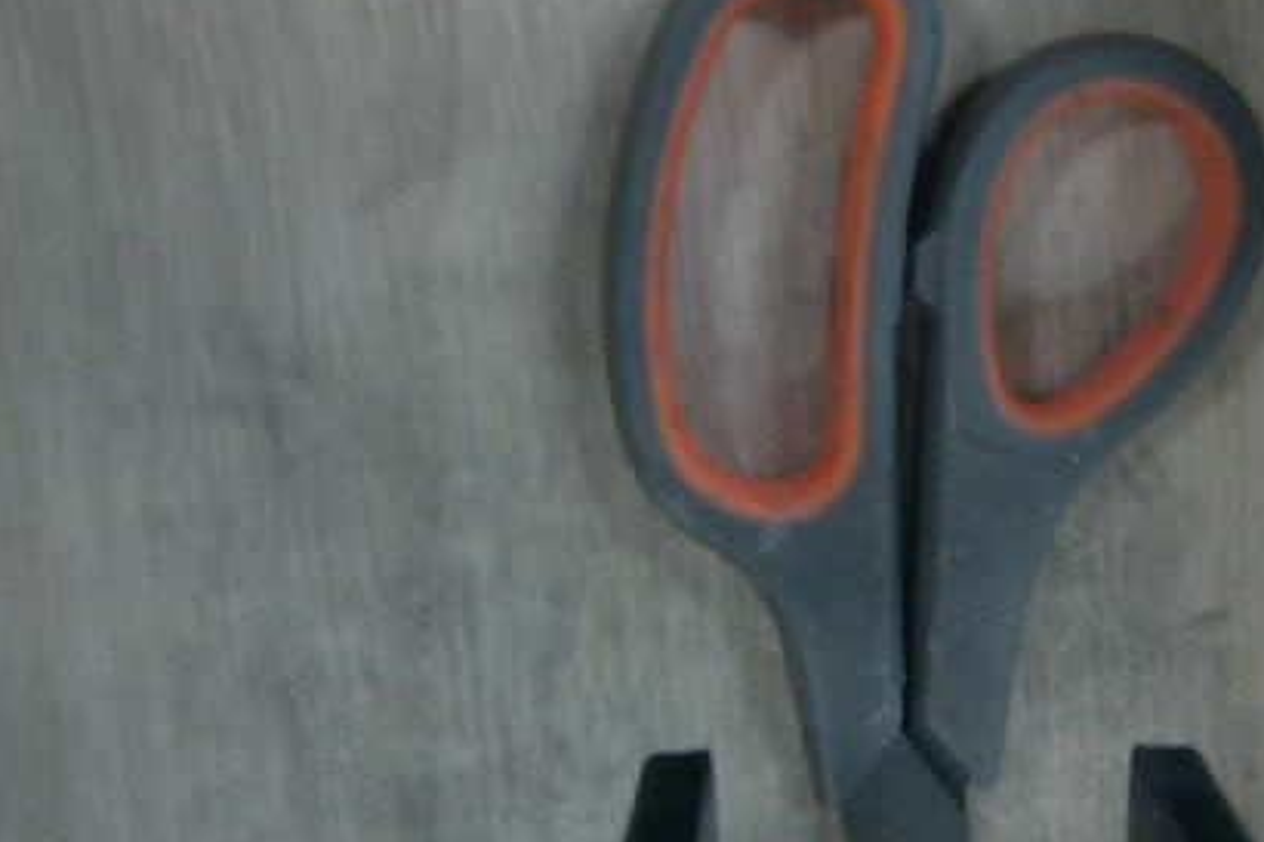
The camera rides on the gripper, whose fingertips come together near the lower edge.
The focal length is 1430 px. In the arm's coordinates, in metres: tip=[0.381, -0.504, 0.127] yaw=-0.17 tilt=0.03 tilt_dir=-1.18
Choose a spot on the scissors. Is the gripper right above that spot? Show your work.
Scissors: at (867, 599)
Spot straight below the gripper: (910, 763)
Gap right in the image ~ -0.006 m
Gap up in the image ~ 0.022 m
Image right, in the arm's axes = (cos(yaw), sin(yaw)) = (cos(-0.17), sin(-0.17)) = (0.986, -0.169)
Image up, in the arm's axes = (-sin(yaw), cos(yaw)) = (0.169, 0.986)
Move = gap right * image right + gap up * image up = -0.006 * (0.986, -0.169) + 0.022 * (0.169, 0.986) = (-0.002, 0.023) m
Goal = tip + move = (0.381, -0.504) + (-0.002, 0.023) = (0.379, -0.481) m
Distance to move = sqrt((-0.002)**2 + 0.023**2) = 0.023 m
Lined up (within 0.02 m)? 0.023 >= 0.02, so no
